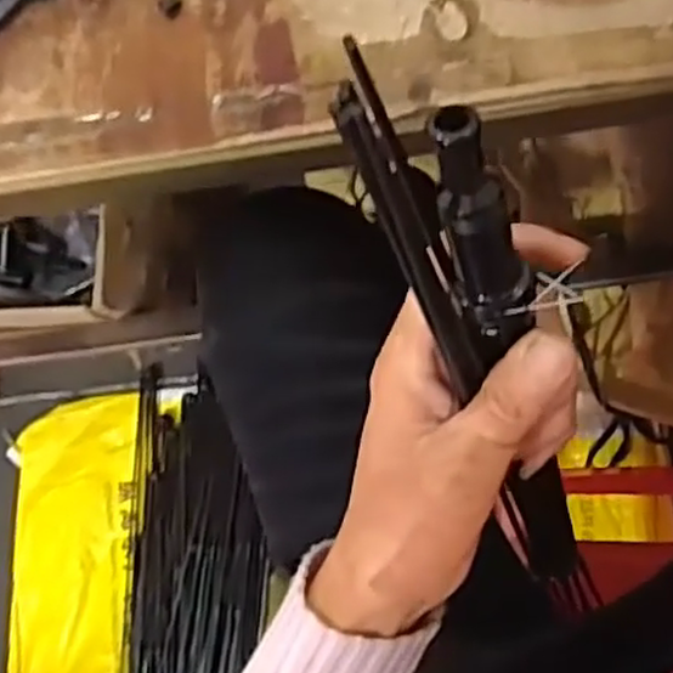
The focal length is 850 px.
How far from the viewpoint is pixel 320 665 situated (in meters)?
0.305

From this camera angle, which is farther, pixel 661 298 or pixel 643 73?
pixel 661 298

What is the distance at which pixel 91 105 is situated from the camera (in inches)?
16.55

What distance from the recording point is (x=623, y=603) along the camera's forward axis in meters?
0.443

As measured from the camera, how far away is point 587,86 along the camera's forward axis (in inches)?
14.12

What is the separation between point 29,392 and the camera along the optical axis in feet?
4.044

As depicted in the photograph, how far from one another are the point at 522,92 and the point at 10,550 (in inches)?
43.05

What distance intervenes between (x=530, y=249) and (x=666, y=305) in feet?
2.479

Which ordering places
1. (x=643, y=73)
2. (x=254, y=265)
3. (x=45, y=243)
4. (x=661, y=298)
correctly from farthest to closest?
1. (x=45, y=243)
2. (x=661, y=298)
3. (x=254, y=265)
4. (x=643, y=73)

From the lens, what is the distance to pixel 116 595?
1.179 meters

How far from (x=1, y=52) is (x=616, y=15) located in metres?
0.285

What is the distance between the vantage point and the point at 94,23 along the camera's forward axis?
1.396 feet

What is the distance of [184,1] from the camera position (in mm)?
412

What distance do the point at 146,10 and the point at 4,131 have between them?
0.283 feet

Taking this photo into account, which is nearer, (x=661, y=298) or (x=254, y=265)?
(x=254, y=265)

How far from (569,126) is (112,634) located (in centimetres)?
86.1

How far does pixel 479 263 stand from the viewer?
9.24 inches

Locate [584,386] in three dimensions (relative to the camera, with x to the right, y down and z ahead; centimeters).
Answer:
(30.4, 6.1, 98.6)

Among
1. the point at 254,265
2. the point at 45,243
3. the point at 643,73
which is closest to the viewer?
the point at 643,73

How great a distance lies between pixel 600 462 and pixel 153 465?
577mm

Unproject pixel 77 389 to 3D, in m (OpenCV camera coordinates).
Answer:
(-0.327, 0.069, 1.224)

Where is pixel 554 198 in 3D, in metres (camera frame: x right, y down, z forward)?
(0.275, -0.172, 1.018)
